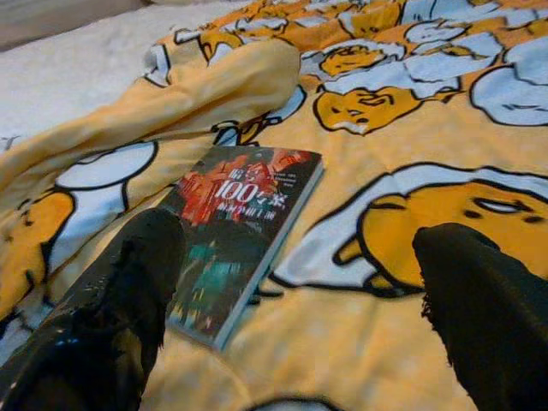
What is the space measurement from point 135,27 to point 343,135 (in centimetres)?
109.7

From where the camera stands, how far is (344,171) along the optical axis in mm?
320

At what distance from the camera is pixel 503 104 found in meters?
0.375

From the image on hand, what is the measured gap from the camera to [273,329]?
0.227 metres

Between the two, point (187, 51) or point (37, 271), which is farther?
point (187, 51)

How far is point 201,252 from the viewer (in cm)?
28.1

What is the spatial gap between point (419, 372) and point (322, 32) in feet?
2.055

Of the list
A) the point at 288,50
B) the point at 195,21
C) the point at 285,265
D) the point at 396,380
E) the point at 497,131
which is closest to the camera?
the point at 396,380

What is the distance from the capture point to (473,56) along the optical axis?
496mm

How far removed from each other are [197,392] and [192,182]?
0.629 ft

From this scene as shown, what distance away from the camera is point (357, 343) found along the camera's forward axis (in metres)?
0.211

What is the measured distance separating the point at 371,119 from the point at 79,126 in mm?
319

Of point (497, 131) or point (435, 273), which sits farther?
point (497, 131)

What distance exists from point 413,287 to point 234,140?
0.264 metres

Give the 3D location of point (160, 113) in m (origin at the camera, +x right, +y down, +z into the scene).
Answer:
(-0.123, -0.098, 0.383)

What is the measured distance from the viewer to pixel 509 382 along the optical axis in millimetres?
65

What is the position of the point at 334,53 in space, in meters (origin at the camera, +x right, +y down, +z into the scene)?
(0.105, -0.259, 0.605)

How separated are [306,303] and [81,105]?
598 mm

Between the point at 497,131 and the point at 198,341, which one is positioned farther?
the point at 497,131

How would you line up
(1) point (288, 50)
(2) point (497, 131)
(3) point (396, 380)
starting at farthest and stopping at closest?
(1) point (288, 50), (2) point (497, 131), (3) point (396, 380)

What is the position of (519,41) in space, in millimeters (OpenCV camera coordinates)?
(367, -242, 524)

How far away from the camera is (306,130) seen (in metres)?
0.399

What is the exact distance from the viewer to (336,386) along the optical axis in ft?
0.658
